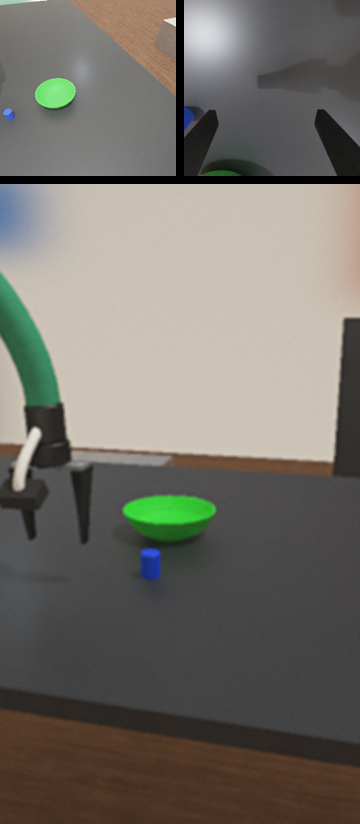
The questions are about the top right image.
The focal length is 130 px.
Tell me how far into the scene point (x=344, y=4) sits, measured from the camera. Reply in plain English. Answer: The camera is 117mm from point (x=344, y=4).
Tell me how far into the scene point (x=257, y=142) sits, measured from the camera. Reply in plain English. Answer: The camera is 206mm from point (x=257, y=142).
Tell me how far into the scene point (x=279, y=162) sits, measured from the camera. Reply in plain English. Answer: The camera is 233mm from point (x=279, y=162).
Tell me how far into the scene point (x=247, y=22) sits, measured from the camera. Reply in plain English. Answer: The camera is 121mm from point (x=247, y=22).
Tell me how far into the scene point (x=312, y=55) sits, measured from the camera. Reply in plain English. Answer: The camera is 139mm from point (x=312, y=55).
